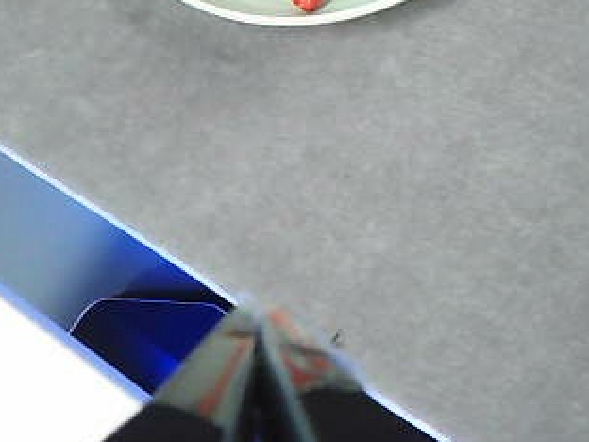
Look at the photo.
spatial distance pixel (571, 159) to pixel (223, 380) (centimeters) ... 25
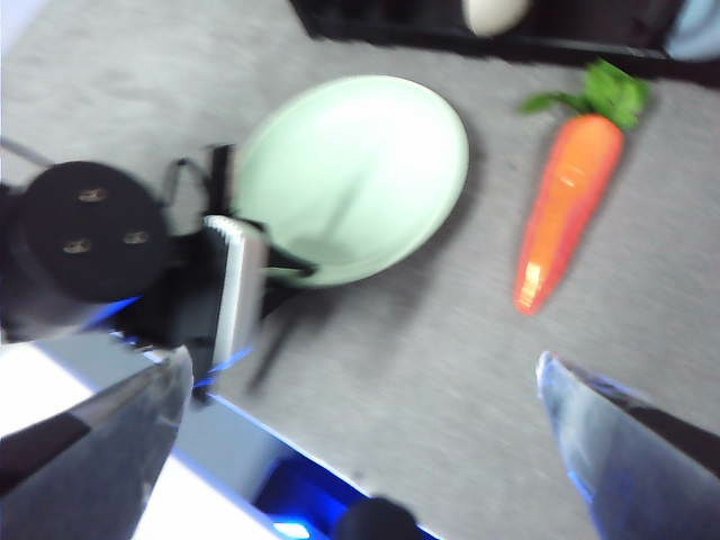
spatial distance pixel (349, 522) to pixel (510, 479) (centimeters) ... 24
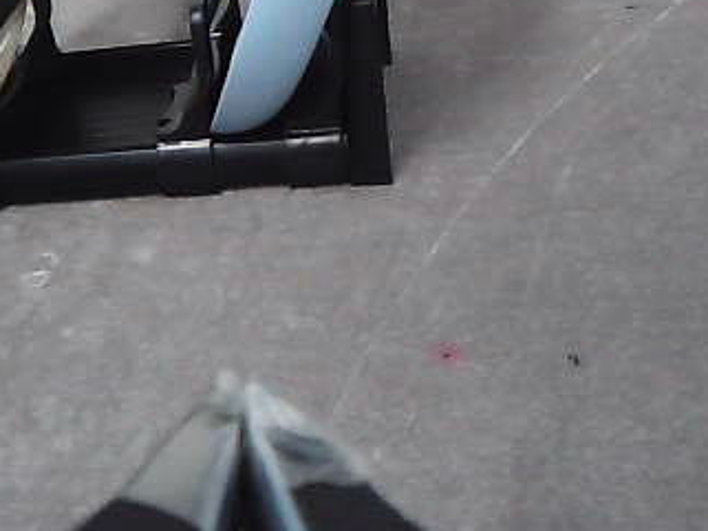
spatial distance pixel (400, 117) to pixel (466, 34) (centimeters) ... 8
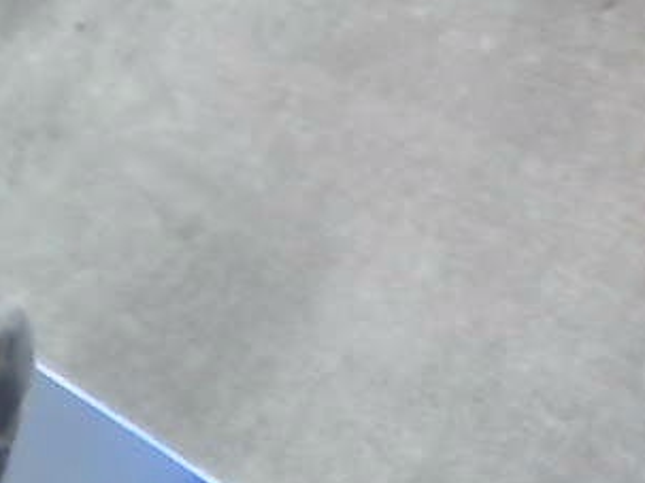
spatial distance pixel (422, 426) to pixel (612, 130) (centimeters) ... 14
